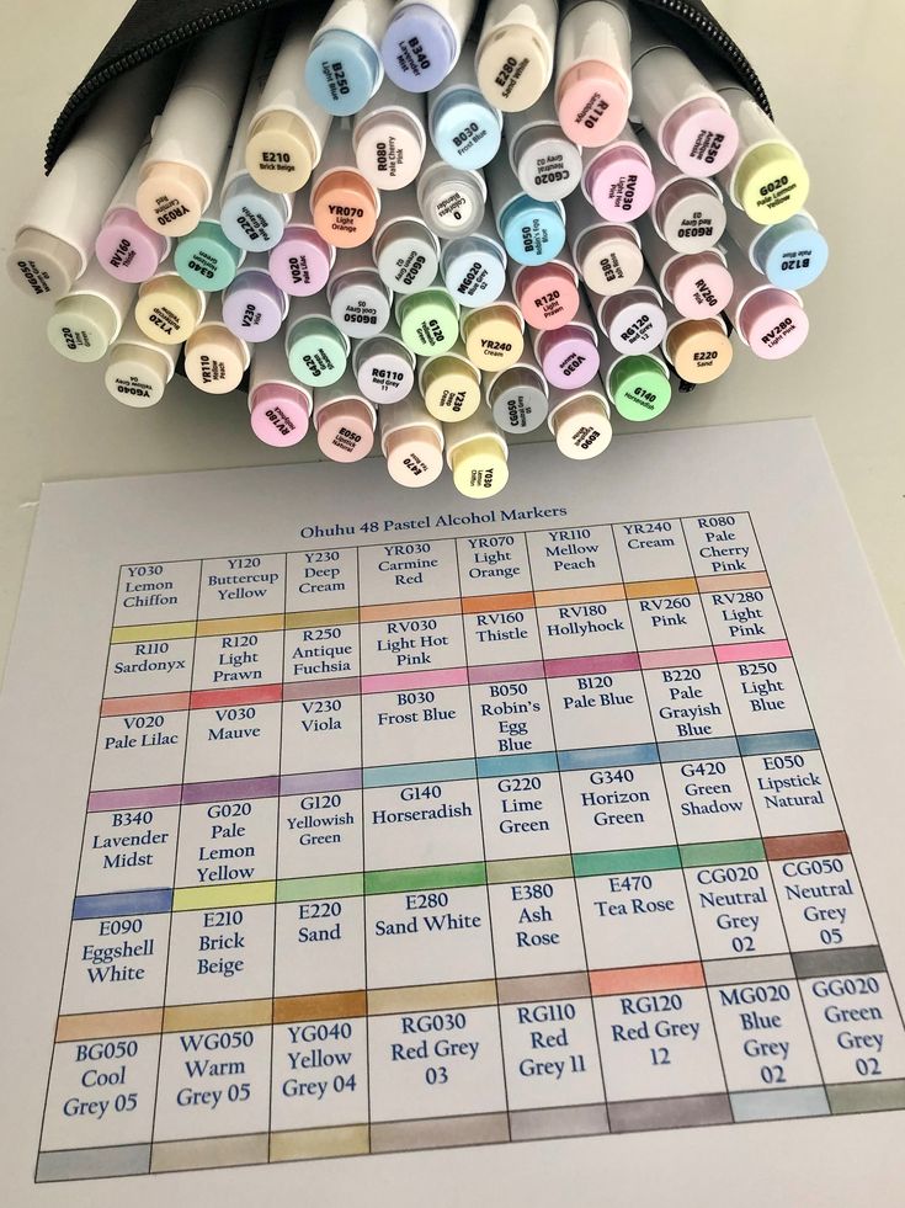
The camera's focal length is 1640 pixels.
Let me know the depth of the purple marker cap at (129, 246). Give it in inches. Roughly 14.5in.
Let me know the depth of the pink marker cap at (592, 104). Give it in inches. Roughly 13.9in.
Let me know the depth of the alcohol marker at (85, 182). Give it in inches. Roughly 14.9in.
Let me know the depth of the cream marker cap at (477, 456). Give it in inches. Roughly 15.7in.
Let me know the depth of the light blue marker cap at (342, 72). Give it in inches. Roughly 13.7in.
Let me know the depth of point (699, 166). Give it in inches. Roughly 14.2in.
